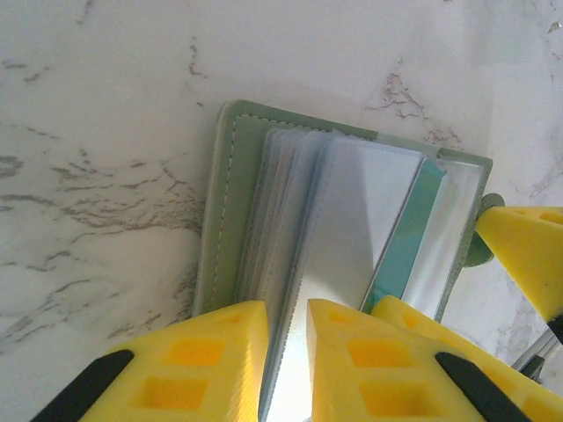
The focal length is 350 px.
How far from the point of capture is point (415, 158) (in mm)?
127

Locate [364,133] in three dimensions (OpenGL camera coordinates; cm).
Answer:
(2.9, 2.6, -11.6)

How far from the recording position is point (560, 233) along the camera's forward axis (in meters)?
0.153

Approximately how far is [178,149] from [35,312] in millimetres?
45

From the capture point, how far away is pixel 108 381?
0.055 meters

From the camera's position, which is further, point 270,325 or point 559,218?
point 559,218

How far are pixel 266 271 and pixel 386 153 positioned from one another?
0.055 metres

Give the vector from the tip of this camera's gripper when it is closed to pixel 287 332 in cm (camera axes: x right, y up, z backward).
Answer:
(0.1, -0.7, -0.7)

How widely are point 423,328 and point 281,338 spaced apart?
0.045 m

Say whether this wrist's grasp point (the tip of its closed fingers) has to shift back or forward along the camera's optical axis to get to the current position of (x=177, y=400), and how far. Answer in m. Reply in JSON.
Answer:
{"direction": "back", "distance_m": 0.036}

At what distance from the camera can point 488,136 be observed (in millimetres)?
179

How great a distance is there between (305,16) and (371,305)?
0.102m

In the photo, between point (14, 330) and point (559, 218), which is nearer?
point (14, 330)

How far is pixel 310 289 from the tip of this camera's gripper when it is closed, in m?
0.015

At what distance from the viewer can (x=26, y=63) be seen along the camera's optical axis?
0.058m

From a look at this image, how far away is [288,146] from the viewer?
9.1 centimetres

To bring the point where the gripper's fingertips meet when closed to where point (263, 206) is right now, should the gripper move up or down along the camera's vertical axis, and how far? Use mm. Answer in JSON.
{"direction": "up", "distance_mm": 31}

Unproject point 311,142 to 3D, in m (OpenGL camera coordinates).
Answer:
(0.008, 0.018, -0.092)

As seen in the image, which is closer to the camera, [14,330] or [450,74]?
[14,330]

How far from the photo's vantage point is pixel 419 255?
0.508 feet

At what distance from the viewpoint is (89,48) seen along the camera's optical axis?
63 mm

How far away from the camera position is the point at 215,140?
0.084 meters

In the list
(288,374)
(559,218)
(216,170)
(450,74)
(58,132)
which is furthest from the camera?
(559,218)

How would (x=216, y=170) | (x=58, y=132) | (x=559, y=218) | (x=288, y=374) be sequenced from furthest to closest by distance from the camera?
(x=559, y=218), (x=288, y=374), (x=216, y=170), (x=58, y=132)

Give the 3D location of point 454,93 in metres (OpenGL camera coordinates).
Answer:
(0.074, 0.049, -0.146)

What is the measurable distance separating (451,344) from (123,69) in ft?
0.364

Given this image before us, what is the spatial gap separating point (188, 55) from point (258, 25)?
2.0 centimetres
